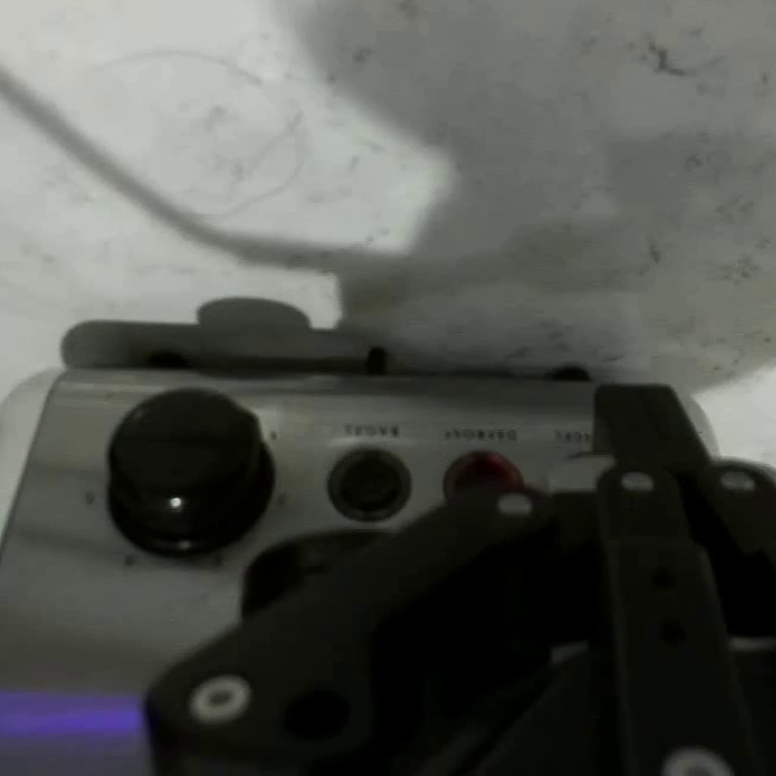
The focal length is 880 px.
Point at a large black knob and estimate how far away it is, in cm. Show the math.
Location: (188, 457)
Endpoints: (191, 389), (191, 553)
Span in pixels = 553 - 389 = 164 px
Actual span ≈ 3.0 cm
Depth = focal length · actual span / span in pixels = 880 · 3.0 / 164 = 16.1 cm
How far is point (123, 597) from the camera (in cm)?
15.8
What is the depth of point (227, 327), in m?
0.201
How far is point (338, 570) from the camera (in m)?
0.106
